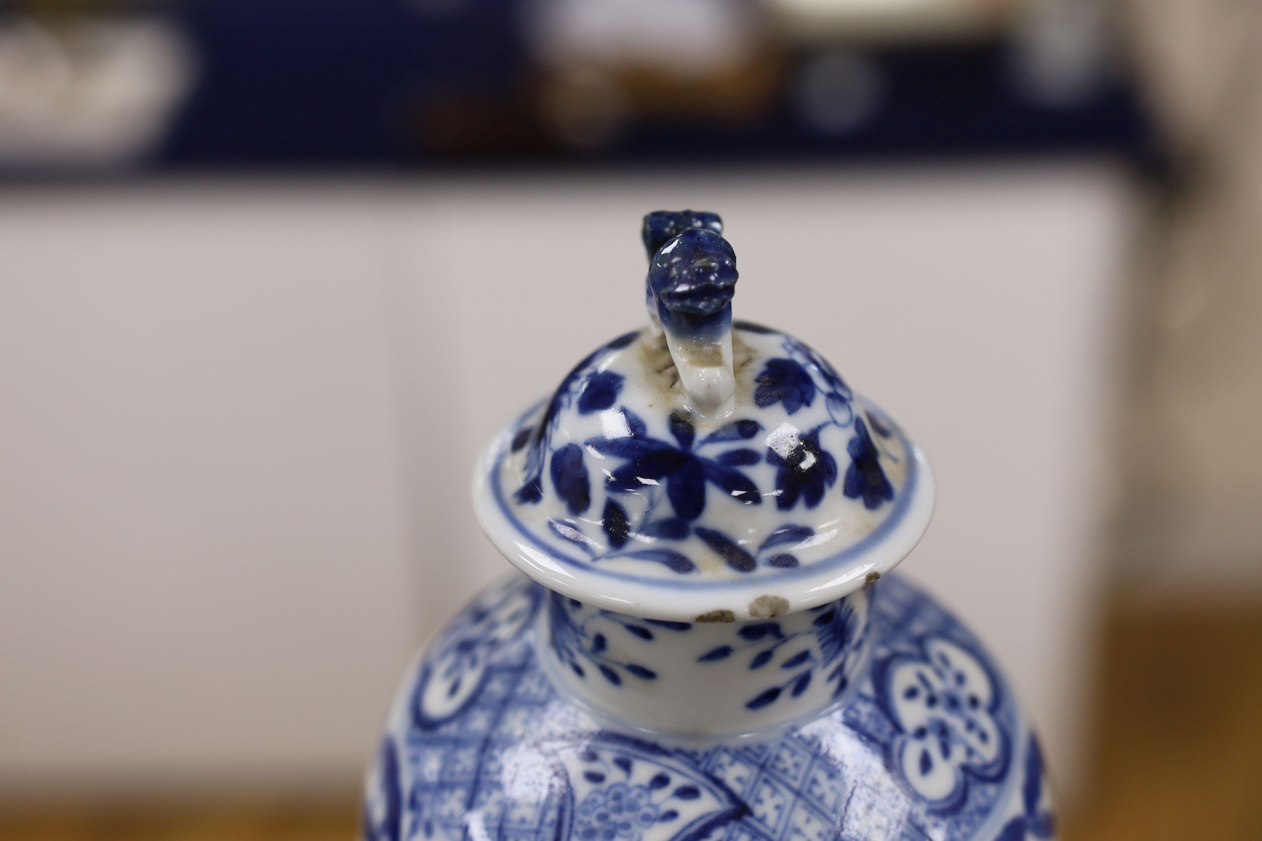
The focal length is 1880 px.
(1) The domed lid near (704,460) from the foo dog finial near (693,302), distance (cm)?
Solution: About 3.5 cm.
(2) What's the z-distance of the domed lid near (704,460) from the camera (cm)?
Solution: About 37.7 cm from the camera.
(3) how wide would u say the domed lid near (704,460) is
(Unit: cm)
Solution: 8.9 cm wide.
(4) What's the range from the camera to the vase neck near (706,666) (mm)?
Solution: Roughly 398 mm.
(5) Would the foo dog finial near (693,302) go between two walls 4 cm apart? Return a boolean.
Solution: true
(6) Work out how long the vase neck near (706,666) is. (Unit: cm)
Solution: Approximately 6.9 cm.
